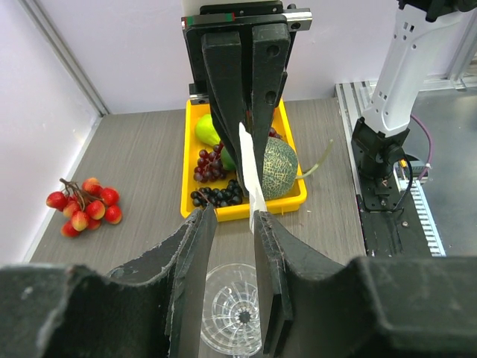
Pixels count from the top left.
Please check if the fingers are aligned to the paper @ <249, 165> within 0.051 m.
Yep.
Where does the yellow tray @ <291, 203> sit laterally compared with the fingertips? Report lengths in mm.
Right 103 mm.
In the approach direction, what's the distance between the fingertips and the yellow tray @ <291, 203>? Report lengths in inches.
9.3 in.
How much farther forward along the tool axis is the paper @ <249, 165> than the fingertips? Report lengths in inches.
2.4 in.
